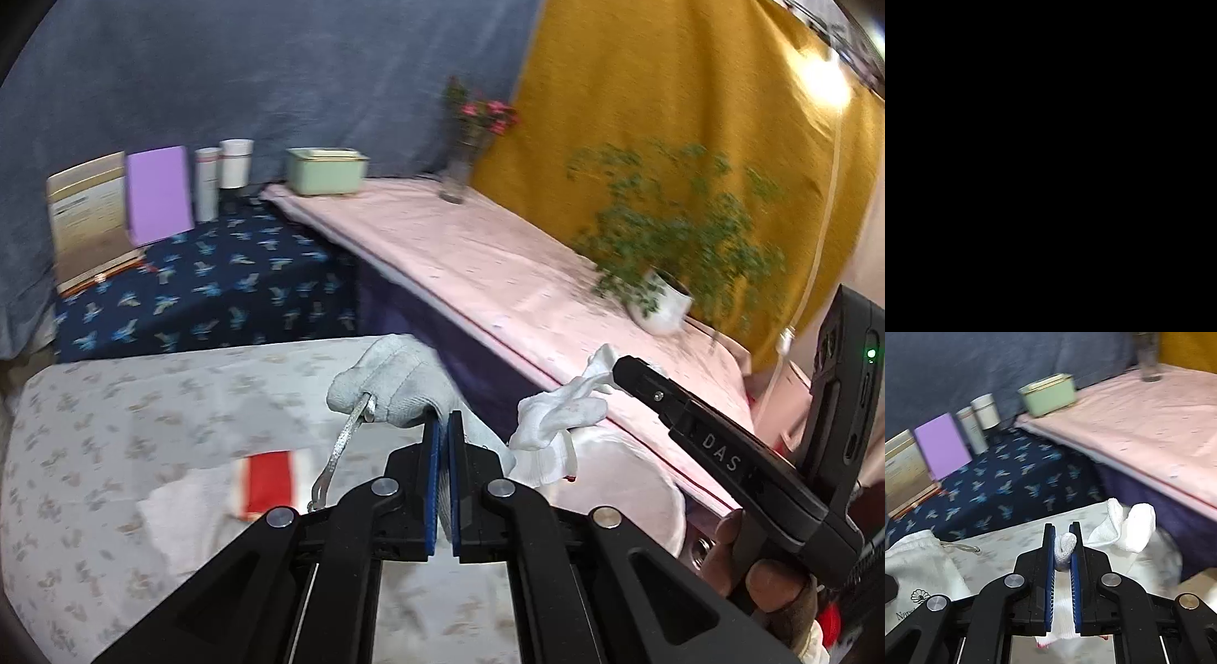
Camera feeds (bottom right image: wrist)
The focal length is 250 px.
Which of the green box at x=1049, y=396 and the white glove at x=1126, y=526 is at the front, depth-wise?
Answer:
The white glove.
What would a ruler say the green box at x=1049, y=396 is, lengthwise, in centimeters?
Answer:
20 centimeters.
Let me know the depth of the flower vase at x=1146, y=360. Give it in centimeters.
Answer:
96 centimeters.
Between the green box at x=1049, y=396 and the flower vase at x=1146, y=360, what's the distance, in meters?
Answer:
0.46 meters.
